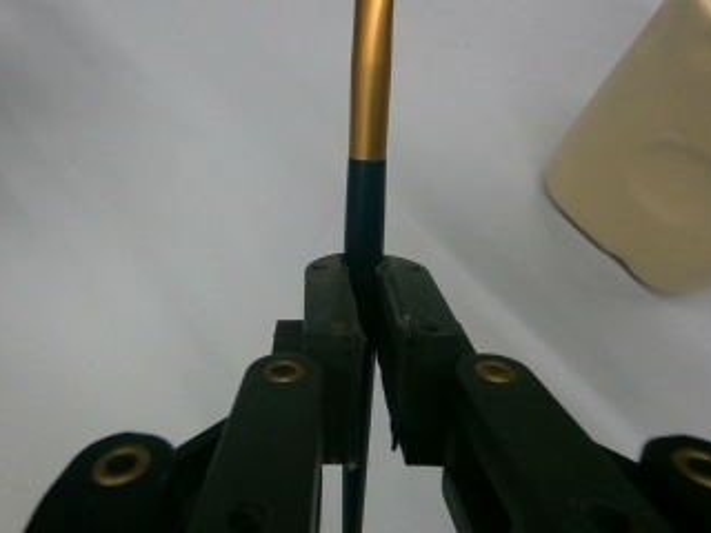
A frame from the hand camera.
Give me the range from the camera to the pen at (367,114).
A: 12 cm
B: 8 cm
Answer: B: 8 cm
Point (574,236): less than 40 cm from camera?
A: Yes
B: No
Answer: A: Yes
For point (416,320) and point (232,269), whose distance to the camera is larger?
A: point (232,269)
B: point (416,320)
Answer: A: point (232,269)
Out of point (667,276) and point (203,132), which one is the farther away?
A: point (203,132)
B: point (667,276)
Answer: A: point (203,132)
